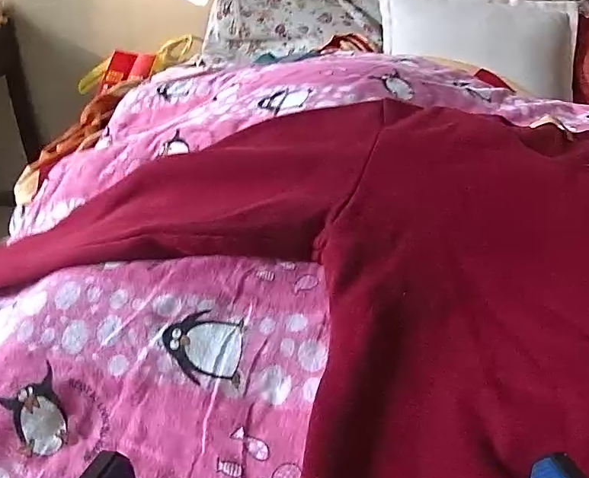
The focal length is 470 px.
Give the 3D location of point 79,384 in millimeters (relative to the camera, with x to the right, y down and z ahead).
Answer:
(-127, 80, 243)

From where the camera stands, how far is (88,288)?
0.296 m

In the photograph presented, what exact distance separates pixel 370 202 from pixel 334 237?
4.1 centimetres

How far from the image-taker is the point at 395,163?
347mm

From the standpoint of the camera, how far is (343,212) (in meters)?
0.326

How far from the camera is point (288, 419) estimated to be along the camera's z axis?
0.237 meters

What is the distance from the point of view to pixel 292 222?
326 mm

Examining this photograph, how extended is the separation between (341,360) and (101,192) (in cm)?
30.2

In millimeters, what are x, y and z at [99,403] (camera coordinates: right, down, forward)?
(-112, 88, 236)

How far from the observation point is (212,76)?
593 mm

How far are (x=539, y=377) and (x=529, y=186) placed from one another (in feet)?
0.517

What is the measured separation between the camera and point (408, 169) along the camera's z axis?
34.3 centimetres

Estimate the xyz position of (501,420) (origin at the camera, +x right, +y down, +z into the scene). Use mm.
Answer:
(106, 91, 210)

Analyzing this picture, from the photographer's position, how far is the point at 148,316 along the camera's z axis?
283 mm

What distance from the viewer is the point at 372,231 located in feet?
1.041

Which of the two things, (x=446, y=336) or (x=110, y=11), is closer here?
(x=446, y=336)

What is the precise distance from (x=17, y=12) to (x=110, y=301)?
1.709m

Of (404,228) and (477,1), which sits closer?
(404,228)

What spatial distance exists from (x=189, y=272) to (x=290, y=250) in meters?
0.072

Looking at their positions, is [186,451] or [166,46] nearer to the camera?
[186,451]

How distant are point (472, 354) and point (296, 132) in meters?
0.227

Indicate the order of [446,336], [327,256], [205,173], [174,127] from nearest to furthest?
[446,336]
[327,256]
[205,173]
[174,127]

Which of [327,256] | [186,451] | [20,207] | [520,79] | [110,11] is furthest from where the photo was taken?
[110,11]
